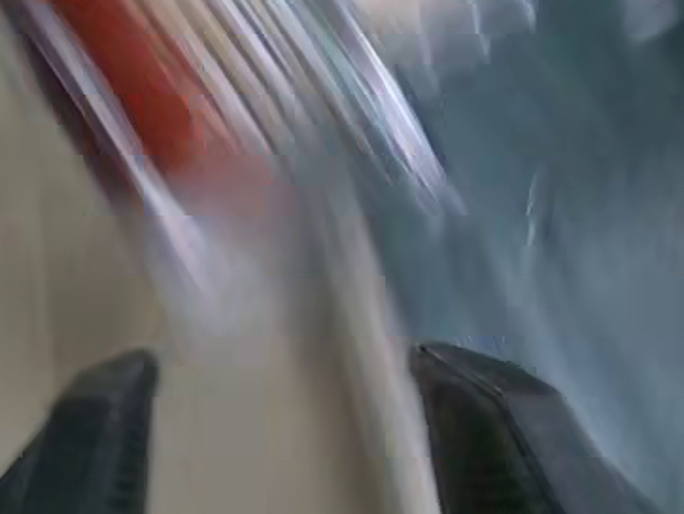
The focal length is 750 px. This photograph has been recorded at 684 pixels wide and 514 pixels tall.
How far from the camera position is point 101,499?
0.207 ft

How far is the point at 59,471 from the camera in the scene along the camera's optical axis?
6.5 cm

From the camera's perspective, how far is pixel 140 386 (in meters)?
0.08

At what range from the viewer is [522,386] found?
0.08 meters

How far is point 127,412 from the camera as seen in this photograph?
7.5 centimetres

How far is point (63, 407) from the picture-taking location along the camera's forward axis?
7.4cm

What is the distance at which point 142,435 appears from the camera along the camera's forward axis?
82 mm

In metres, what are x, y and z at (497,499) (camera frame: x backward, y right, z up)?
(-0.072, 0.015, -0.023)

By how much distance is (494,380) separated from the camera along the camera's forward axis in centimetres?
8.0

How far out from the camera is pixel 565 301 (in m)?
0.30
